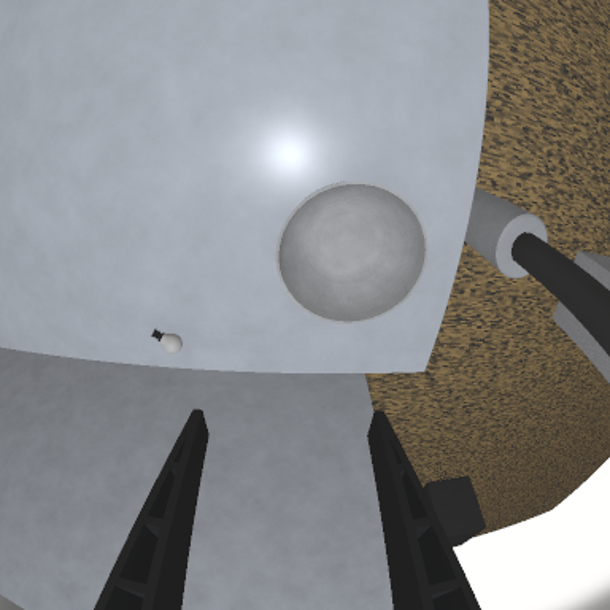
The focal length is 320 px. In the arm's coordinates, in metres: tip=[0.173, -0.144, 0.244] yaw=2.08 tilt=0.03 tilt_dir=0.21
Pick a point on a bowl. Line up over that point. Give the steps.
Bowl: pixel (351, 251)
Where the gripper would land: (291, 236)
Error right in the picture ≈ 0.069 m
Error up in the picture ≈ -0.024 m
Picture right, in the arm's axes = (cos(yaw), sin(yaw)) = (cos(2.08), sin(2.08)) = (-0.487, 0.873)
Picture up, in the arm's axes = (-sin(yaw), cos(yaw)) = (-0.873, -0.487)
Move = error right · picture right + error up · picture up = 0.069 · (-0.487, 0.873) + (-0.024) · (-0.873, -0.487) = (-0.013, 0.072) m
New position = tip + move = (0.173, -0.144) + (-0.013, 0.072) = (0.160, -0.072) m
Distance to move = √((-0.013)² + 0.072²) = 0.073 m
Lined up before moving (within 0.02 m)? 0.073 ≥ 0.02, so no
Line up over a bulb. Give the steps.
Bulb: pixel (169, 342)
Where the gripper would land: (291, 236)
Error right in the picture ≈ -0.158 m
Error up in the picture ≈ -0.143 m
Picture right, in the arm's axes = (cos(yaw), sin(yaw)) = (cos(2.08), sin(2.08)) = (-0.487, 0.873)
Picture up, in the arm's axes = (-sin(yaw), cos(yaw)) = (-0.873, -0.487)
Move = error right · picture right + error up · picture up = -0.158 · (-0.487, 0.873) + (-0.143) · (-0.873, -0.487) = (0.202, -0.068) m
New position = tip + move = (0.173, -0.144) + (0.202, -0.068) = (0.375, -0.212) m
Distance to move = √(0.202² + (-0.068)²) = 0.213 m
Lined up before moving (within 0.02 m)? 0.213 ≥ 0.02, so no
